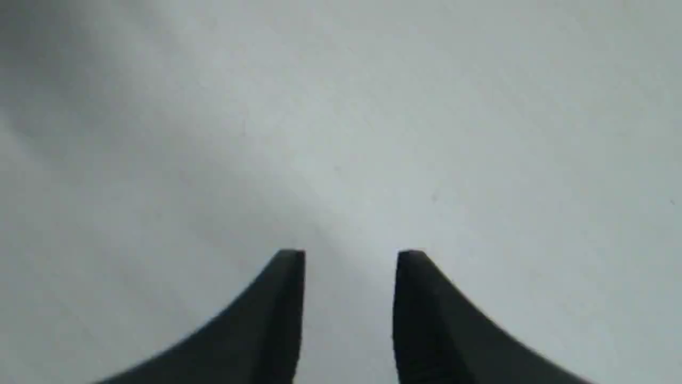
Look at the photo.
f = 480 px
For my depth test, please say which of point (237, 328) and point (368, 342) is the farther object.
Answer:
Point (368, 342)
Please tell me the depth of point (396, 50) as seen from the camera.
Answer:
About 0.331 m
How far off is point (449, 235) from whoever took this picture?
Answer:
About 0.324 m
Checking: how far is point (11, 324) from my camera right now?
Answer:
About 0.307 m
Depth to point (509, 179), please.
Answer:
About 0.328 m
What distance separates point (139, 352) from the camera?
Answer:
About 0.310 m
